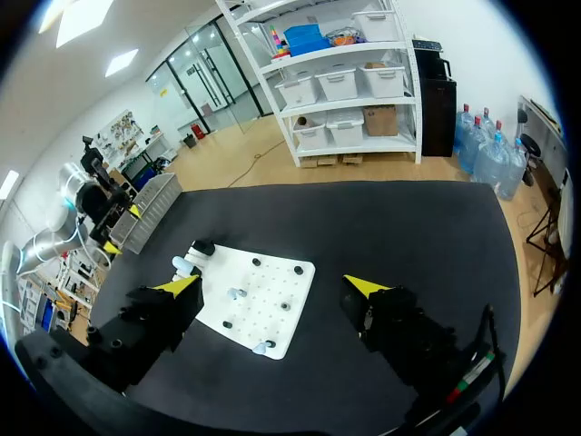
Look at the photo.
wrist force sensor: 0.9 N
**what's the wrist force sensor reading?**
the wrist force sensor reads 0.9 N.

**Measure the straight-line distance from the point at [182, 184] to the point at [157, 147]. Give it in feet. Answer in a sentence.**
The 3D distance between the point at [182, 184] and the point at [157, 147] comes to 6.2 ft.

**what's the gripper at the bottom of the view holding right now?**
nothing

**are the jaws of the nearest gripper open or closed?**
the gripper is open, with its jaws spread well apart.

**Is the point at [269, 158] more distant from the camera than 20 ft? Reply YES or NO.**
NO.

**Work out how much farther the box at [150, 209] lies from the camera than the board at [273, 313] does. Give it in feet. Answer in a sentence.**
The depth offset of the box at [150, 209] relative to the board at [273, 313] is 1.0 ft.

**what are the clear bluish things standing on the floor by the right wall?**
large water bottles

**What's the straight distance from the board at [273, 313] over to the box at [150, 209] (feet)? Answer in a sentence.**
In the real scene, the board at [273, 313] and the box at [150, 209] are separated by 1.8 ft, point to point.

